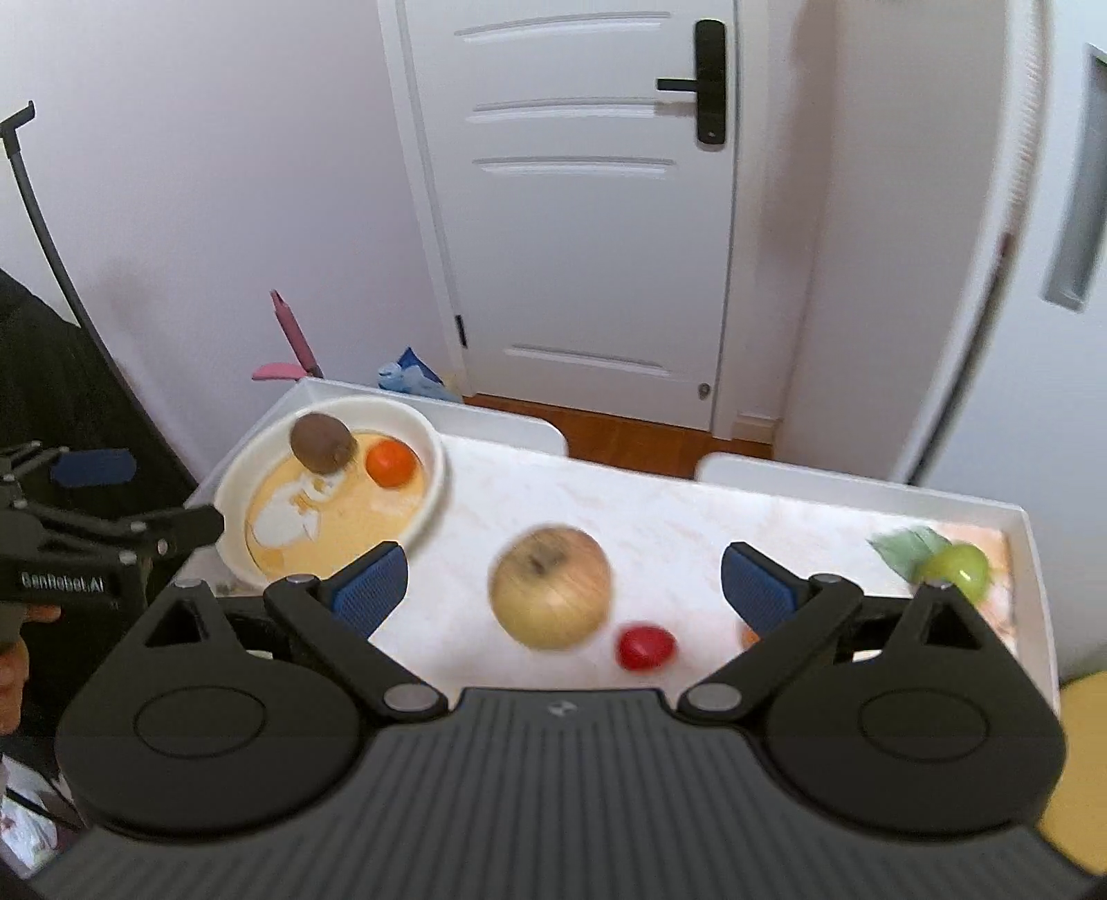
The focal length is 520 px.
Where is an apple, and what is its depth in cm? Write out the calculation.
Location: (551, 586)
Opposite edges: (508, 634), (598, 544)
Span in the image = sqrt((598 - 508)^2 + (634 - 544)^2) = 127 px
Physical span ≈ 7.1 cm
Depth = focal length * physical span / span in the image = 520 * 7.1 / 127 = 29.1 cm
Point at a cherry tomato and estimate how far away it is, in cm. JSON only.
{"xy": [644, 648], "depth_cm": 26.9}
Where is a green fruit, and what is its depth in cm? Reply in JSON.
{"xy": [959, 568], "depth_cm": 24.7}
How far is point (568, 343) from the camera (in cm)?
145.0
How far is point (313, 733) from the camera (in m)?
0.046
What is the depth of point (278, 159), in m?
0.818
